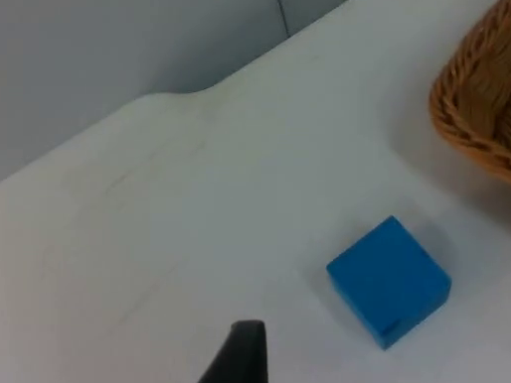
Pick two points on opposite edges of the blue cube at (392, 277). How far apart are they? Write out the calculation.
True size ≈ 5.1 cm
Opposite edges: (352, 310), (426, 251)
Size in the image = √((426 − 352)² + (310 − 251)²) = 95 px
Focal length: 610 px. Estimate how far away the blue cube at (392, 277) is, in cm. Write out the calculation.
Depth = focal length × true size ÷ size in the image = 610 × 5.1 ÷ 95 = 32.7 cm
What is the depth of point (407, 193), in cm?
39.7
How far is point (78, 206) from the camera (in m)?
0.44
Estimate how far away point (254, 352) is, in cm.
9.6
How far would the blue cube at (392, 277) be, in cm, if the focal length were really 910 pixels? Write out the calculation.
Depth = focal length × true size ÷ size in the image = 910 × 5.1 ÷ 95 = 48.9 cm
